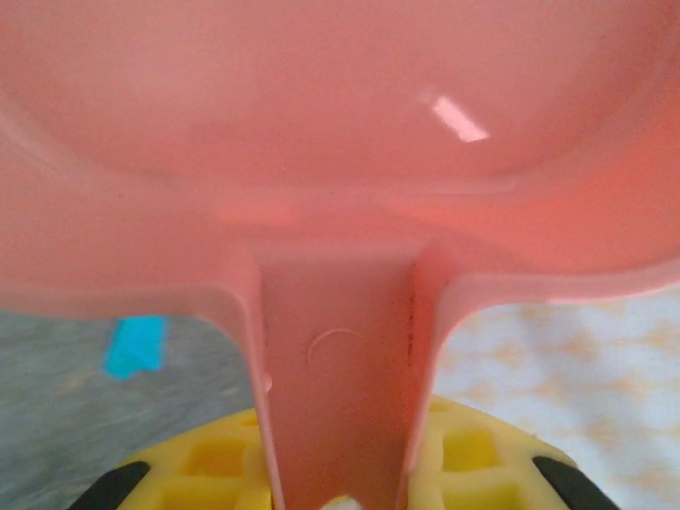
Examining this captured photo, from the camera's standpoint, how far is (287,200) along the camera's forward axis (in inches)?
2.98

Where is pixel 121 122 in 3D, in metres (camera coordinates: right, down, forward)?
(-0.038, -0.024, 0.074)

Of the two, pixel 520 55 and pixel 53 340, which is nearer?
pixel 520 55

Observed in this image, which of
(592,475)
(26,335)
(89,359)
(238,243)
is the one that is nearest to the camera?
(238,243)

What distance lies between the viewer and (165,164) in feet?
0.25

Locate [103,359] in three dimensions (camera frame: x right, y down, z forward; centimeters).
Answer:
(-22.8, 10.2, 40.9)

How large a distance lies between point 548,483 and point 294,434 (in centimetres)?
3.7

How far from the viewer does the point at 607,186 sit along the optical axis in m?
0.07

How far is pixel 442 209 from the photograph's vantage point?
7.4 cm

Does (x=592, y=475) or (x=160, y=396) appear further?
(x=592, y=475)

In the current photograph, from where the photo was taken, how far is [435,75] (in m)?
0.07

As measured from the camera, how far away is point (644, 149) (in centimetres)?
6.9

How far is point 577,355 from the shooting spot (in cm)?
72.0

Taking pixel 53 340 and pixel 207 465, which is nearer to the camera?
pixel 207 465

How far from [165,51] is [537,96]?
0.07 metres

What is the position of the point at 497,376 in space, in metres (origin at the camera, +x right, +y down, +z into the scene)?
(0.307, 0.227, 0.784)

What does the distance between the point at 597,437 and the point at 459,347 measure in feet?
0.87

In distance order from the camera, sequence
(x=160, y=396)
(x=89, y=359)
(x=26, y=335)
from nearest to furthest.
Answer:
1. (x=26, y=335)
2. (x=89, y=359)
3. (x=160, y=396)

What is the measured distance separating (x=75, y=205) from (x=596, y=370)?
821 millimetres

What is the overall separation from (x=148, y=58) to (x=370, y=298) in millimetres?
56

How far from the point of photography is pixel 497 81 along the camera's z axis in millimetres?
74

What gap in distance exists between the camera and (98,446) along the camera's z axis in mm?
388

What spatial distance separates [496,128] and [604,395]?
78.3cm
